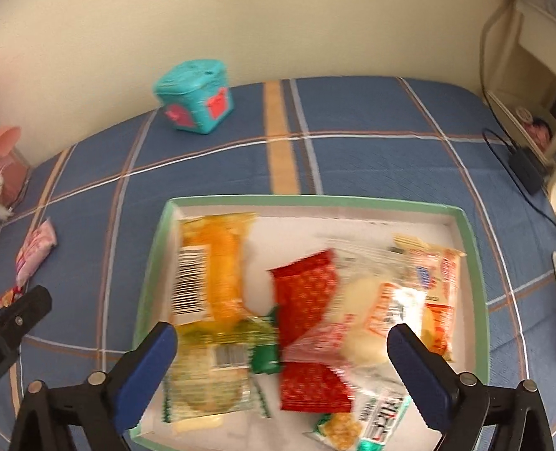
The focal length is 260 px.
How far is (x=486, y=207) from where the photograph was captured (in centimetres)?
23.3

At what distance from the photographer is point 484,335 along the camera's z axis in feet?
0.486

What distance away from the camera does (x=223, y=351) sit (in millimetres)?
147

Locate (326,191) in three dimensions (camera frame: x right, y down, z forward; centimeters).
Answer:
(4.8, -3.5, 25.3)

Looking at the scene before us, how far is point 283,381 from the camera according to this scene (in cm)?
15.8

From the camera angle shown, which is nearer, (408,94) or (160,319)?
(160,319)

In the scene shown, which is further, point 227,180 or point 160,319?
point 227,180

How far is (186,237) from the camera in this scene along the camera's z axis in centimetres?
17.0

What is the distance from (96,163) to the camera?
330mm

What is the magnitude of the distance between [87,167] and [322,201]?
0.377 meters

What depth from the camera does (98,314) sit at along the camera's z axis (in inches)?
8.41

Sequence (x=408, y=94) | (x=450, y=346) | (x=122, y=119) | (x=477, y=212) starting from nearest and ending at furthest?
1. (x=450, y=346)
2. (x=477, y=212)
3. (x=408, y=94)
4. (x=122, y=119)

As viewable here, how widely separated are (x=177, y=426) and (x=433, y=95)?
54.9cm

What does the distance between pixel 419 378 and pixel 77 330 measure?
1.036 feet

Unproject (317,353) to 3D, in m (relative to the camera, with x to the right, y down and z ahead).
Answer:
(0.024, 0.076, 0.139)

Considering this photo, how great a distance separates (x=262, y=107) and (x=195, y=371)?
1.076 ft

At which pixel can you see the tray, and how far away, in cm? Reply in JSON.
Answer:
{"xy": [463, 223], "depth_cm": 19.9}

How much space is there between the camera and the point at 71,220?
0.279 m
